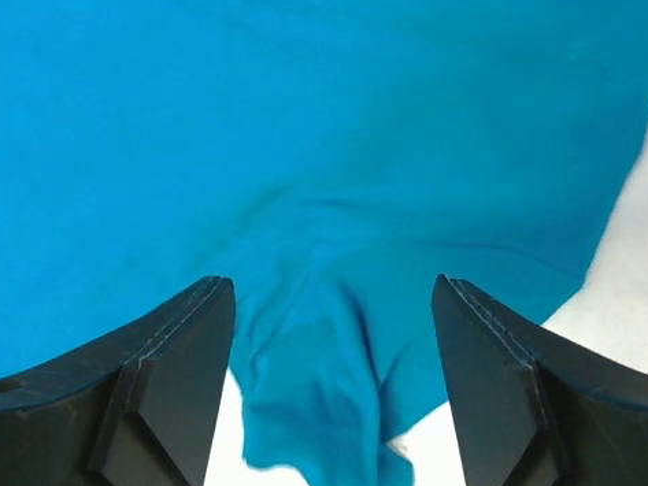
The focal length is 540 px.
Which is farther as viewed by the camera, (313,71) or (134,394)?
(313,71)

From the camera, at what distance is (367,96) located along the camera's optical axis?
0.25 m

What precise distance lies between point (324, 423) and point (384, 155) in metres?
0.14

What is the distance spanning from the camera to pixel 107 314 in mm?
322

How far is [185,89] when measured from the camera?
27.7 cm

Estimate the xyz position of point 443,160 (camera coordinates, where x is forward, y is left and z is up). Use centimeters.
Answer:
(24.2, -5.4, 3.7)

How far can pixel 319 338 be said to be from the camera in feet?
0.91

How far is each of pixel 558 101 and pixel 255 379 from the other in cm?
20.1

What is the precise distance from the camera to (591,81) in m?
0.21

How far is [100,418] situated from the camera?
0.07m

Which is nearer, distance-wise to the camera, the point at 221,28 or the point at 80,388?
the point at 80,388

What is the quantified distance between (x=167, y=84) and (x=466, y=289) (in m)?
0.21

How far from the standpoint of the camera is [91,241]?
1.039 feet

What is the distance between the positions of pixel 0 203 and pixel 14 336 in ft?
0.29

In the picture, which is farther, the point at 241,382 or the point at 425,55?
the point at 241,382

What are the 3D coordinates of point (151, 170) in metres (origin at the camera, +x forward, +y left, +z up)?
(0.293, 0.094, 0.040)

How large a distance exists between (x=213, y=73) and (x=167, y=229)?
3.47 inches

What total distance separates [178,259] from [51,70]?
0.13 meters

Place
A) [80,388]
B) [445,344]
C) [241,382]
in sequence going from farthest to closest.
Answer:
[241,382], [445,344], [80,388]

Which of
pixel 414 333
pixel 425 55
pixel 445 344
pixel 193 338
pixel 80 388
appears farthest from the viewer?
pixel 414 333

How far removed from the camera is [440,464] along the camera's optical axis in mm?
278

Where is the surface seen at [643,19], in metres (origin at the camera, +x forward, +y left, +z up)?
(0.205, -0.126, 0.088)

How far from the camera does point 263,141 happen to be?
0.27 m
